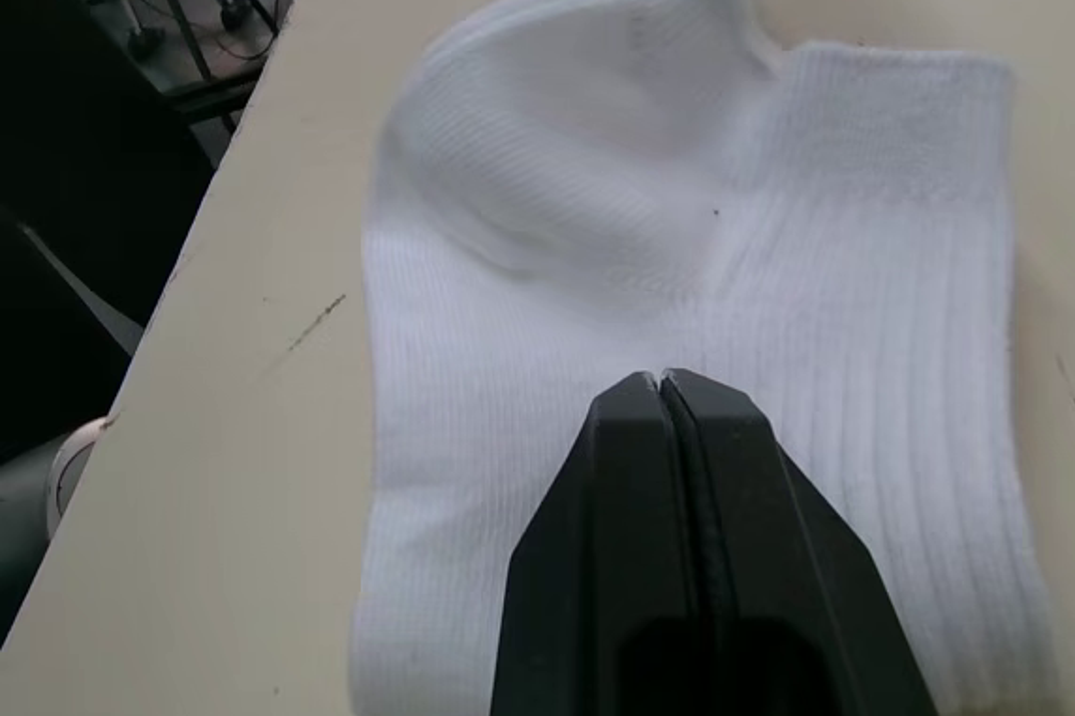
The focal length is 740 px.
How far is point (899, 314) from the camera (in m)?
0.103
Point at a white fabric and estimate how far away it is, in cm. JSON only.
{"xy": [624, 188], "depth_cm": 12.2}
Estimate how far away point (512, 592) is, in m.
0.063
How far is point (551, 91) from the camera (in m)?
0.123
